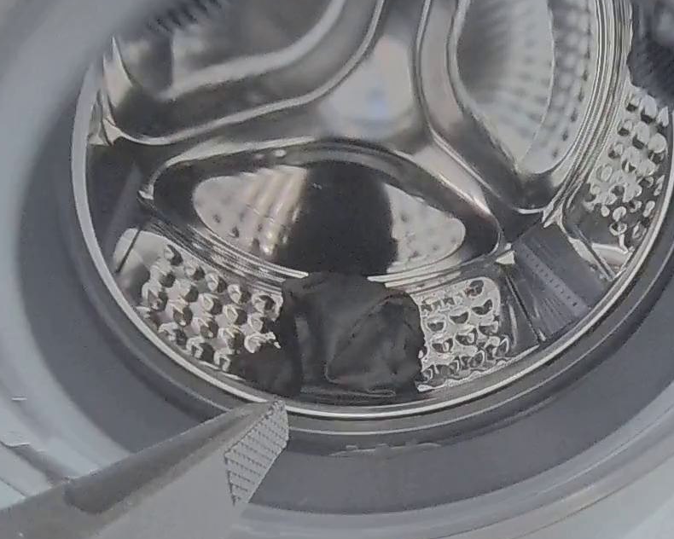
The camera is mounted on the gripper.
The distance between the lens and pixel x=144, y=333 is 24.9cm.
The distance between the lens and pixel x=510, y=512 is 27.9cm.
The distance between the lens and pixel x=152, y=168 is 43.6cm.
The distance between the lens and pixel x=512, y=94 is 38.7cm.
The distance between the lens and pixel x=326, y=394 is 33.7cm.
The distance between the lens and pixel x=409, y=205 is 47.0cm.
